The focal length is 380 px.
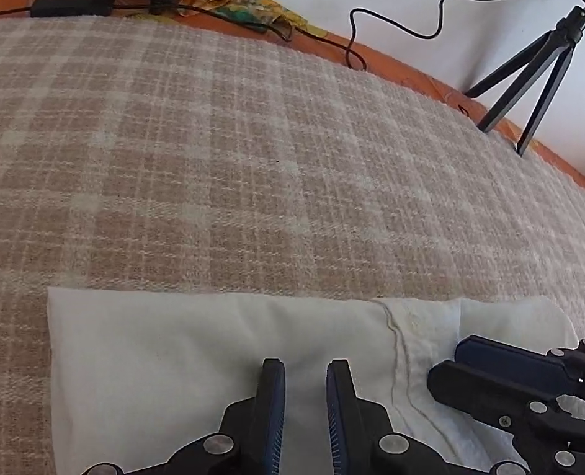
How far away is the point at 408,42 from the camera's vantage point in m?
0.383

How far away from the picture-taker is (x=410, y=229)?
214 millimetres

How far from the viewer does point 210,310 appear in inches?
4.77

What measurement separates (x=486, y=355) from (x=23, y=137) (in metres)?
0.235

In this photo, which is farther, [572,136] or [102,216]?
[572,136]

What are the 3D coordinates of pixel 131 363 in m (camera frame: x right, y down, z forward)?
(-0.047, 0.036, 0.100)

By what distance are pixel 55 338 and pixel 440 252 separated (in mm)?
199

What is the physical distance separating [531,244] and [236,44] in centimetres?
28.8

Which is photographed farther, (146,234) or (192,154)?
(192,154)

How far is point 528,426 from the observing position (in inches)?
3.77

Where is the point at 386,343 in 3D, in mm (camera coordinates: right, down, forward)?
(37, 42, 143)

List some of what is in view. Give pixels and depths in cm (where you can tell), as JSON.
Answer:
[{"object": "white buttoned shirt", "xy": [188, 351], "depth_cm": 11.0}, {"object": "tripod", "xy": [557, 45], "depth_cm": 30.7}, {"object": "black cable", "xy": [422, 36]}, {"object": "beige checked bedspread", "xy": [126, 159], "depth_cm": 16.3}]

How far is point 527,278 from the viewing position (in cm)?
24.5

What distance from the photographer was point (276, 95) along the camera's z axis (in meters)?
0.240

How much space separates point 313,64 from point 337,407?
0.272 meters

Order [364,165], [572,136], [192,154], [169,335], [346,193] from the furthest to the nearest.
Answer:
[572,136] → [364,165] → [346,193] → [192,154] → [169,335]

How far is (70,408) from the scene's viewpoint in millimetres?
86

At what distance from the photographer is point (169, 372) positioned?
0.104m
